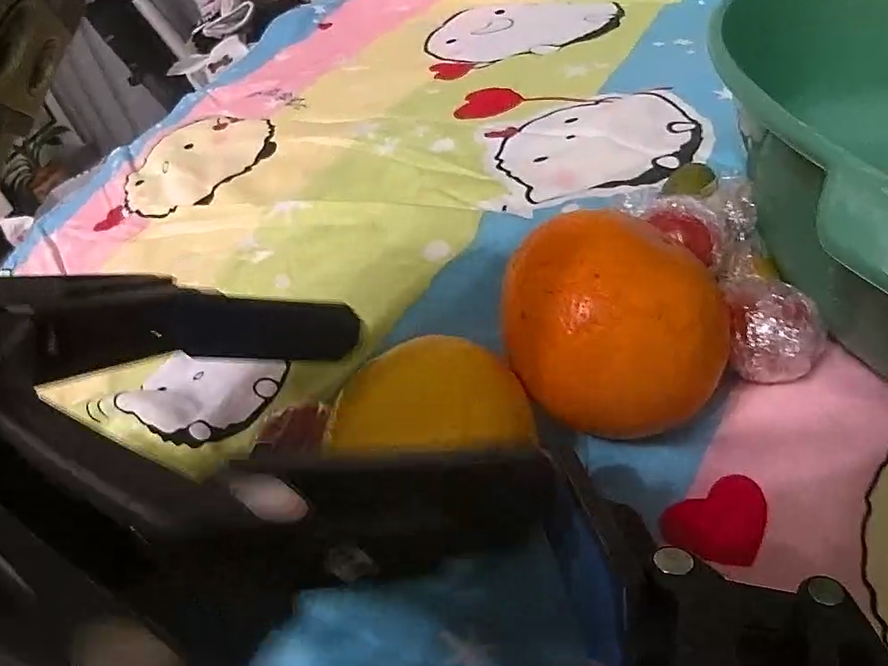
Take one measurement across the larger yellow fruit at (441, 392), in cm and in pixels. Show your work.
Actual size ≈ 4.5 cm
Endpoints: (340, 394), (524, 392)
Apparent size = √((524 - 340)² + (394 - 392)²) = 184 px
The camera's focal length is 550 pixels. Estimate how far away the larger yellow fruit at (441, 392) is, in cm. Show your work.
Depth = focal length × actual size / apparent size = 550 × 4.5 / 184 = 13.5 cm
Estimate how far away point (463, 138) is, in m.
0.289
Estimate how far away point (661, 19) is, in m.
0.343
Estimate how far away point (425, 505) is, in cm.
7.6
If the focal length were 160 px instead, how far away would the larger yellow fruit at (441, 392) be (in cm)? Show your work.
Depth = focal length × actual size / apparent size = 160 × 4.5 / 184 = 3.9 cm
